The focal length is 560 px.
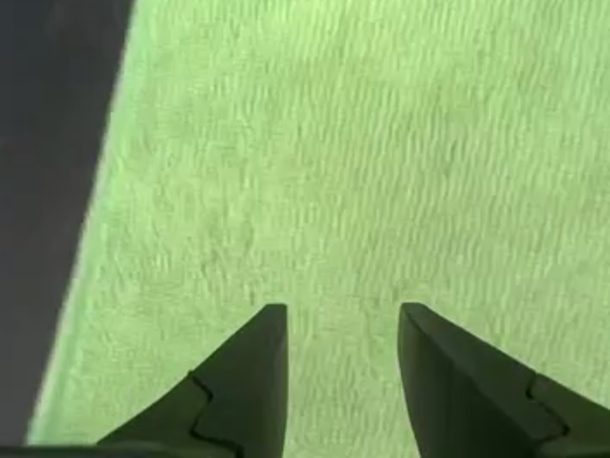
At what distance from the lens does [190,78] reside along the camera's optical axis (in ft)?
0.487

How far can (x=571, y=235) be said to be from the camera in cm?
13.7

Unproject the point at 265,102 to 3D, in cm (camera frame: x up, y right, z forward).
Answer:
(3.3, -1.0, 14.6)

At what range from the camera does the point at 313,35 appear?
0.475 feet

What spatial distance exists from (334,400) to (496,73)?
0.091m

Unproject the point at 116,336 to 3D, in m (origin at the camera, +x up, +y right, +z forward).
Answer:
(-0.029, -0.051, 0.149)

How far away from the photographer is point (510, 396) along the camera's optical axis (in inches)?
2.71

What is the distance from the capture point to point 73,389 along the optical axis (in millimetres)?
150

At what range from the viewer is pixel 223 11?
148mm

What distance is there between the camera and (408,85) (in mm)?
142

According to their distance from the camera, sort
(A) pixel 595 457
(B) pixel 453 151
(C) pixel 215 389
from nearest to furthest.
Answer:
(A) pixel 595 457 < (C) pixel 215 389 < (B) pixel 453 151

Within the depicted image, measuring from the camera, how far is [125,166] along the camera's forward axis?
0.150 meters

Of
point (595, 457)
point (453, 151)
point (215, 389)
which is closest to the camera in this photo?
point (595, 457)

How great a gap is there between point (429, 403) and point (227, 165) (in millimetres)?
84

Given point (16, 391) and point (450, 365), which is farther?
point (16, 391)

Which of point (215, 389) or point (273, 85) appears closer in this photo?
point (215, 389)

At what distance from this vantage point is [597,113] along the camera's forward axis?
13.7 cm

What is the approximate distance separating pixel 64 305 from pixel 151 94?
0.203 ft

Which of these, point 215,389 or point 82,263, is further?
point 82,263

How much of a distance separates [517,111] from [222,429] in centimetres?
11.2

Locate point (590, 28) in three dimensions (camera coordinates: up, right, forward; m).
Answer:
(0.049, 0.070, 0.137)

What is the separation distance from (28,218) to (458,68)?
4.78 inches
